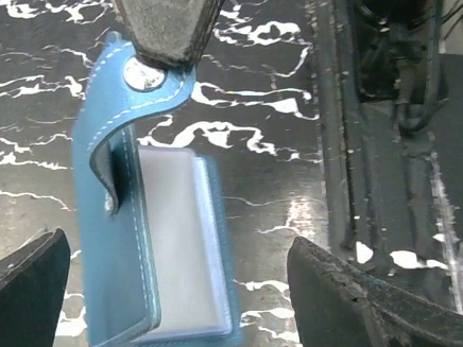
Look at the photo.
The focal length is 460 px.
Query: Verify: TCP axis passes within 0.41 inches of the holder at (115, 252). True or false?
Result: False.
